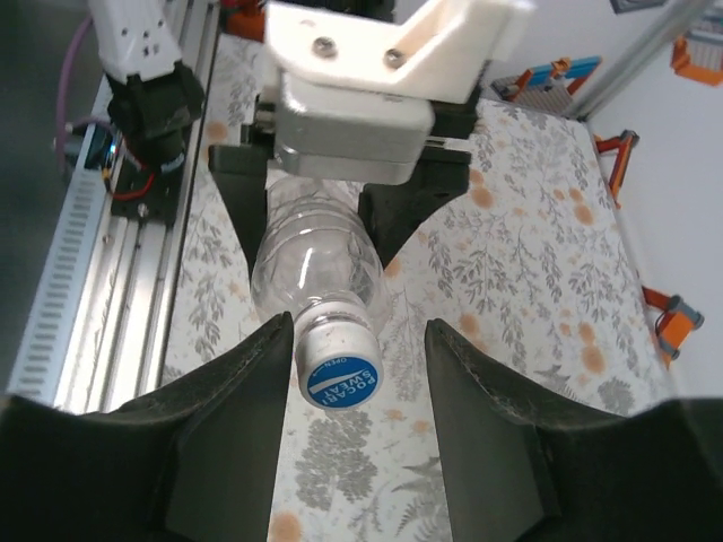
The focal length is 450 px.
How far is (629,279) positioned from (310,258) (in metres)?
0.727

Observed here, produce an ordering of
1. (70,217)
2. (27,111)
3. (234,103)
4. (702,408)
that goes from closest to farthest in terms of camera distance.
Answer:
1. (702,408)
2. (70,217)
3. (27,111)
4. (234,103)

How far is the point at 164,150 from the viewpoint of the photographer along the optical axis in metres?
0.522

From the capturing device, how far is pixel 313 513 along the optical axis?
17.83 inches

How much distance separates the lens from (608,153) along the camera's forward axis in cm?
87.7

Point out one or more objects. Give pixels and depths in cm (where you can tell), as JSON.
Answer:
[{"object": "clear bottle", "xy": [314, 260]}, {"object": "blue-and-white cap", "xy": [340, 378], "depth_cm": 14.8}]

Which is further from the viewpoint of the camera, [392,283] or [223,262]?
[392,283]

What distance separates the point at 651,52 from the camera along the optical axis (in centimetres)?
78.9

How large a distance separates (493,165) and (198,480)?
0.760m

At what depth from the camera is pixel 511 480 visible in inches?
2.47

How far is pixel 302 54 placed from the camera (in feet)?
0.438

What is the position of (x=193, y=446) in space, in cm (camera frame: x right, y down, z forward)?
(-2.4, 2.5, 6.3)

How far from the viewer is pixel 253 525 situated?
9.7 cm

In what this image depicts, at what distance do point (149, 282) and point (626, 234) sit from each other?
78.2 centimetres

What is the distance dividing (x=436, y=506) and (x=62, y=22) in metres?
0.795

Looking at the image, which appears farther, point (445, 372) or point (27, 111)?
point (27, 111)

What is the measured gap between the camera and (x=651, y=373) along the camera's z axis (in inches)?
26.39

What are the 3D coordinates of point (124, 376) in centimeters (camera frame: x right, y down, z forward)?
(-24.5, 11.0, 45.3)
